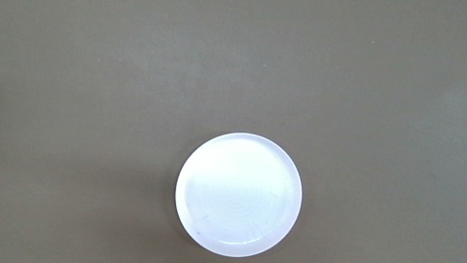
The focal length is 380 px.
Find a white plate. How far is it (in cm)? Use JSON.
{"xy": [239, 183], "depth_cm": 56.0}
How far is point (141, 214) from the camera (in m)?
0.571
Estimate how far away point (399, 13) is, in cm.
53.4
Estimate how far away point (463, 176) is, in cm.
56.3
